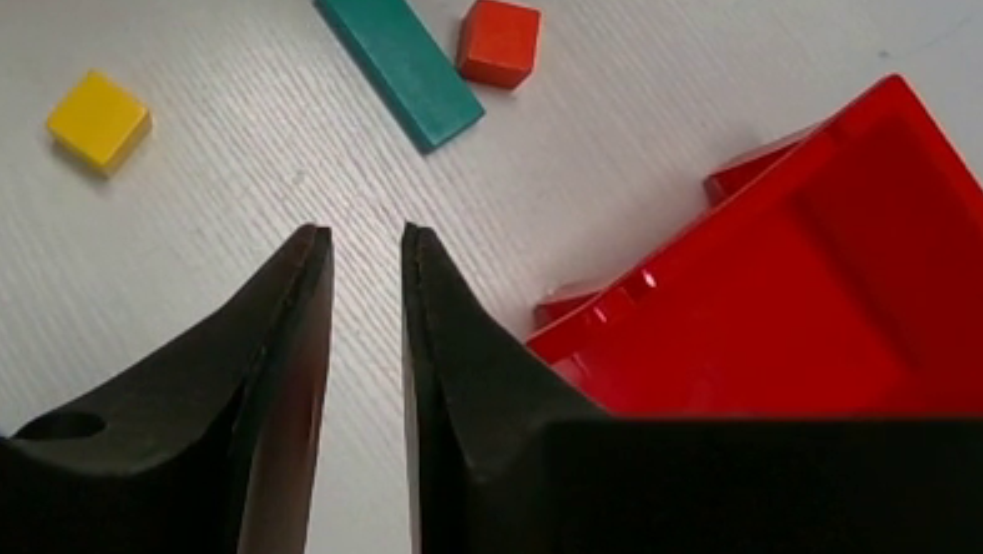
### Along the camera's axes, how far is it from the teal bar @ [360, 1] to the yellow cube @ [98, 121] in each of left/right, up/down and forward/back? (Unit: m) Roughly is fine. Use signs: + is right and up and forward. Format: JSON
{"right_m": -0.09, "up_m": -0.05, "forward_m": -0.04}

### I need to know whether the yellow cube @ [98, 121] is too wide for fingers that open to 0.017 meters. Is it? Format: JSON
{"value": true}

